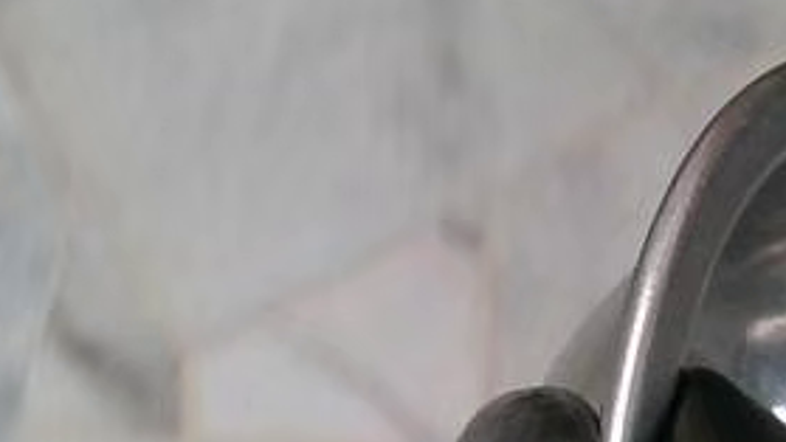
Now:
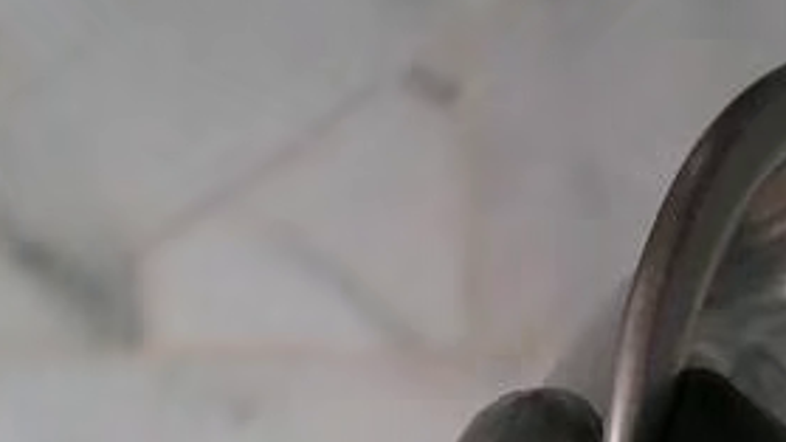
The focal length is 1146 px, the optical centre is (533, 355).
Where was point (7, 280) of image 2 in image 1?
[52, 373]
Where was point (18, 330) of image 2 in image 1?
[58, 418]
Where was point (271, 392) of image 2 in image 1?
out of view
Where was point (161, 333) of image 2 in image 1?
[197, 427]
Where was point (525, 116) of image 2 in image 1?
[541, 261]
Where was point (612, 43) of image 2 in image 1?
[617, 208]
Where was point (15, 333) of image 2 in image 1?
[54, 421]
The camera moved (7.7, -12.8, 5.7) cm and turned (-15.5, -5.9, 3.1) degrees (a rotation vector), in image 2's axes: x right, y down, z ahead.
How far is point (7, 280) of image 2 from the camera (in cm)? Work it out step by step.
Same point in image 1: (52, 373)
Lens distortion: small
With the camera's turn undone = (52, 373) rotated by (15.5, 5.9, -3.1) degrees = (167, 85)
Disparity in y = 85 - 280 = -195 px
Pixels from centre = 85 - 355 = -270 px
Depth = (focal length × move down - pixels from centre × move ahead) / disparity = (1146 × (-12.8) - (-270) × 5.7) / (-195) = (-14668.8 - (-1539)) / (-195) = -13129.8 / (-195) = 67.3 cm
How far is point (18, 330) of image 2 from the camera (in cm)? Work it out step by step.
Same point in image 1: (58, 418)
Lens distortion: small
With the camera's turn undone = (58, 418) rotated by (15.5, 5.9, -3.1) degrees = (180, 130)
Disparity in y = 130 - 330 = -200 px
Pixels from centre = 130 - 355 = -225 px
Depth = (focal length × move down - pixels from centre × move ahead) / disparity = (1146 × (-12.8) - (-225) × 5.7) / (-200) = (-14668.8 - (-1282.5)) / (-200) = -13386.3 / (-200) = 66.9 cm
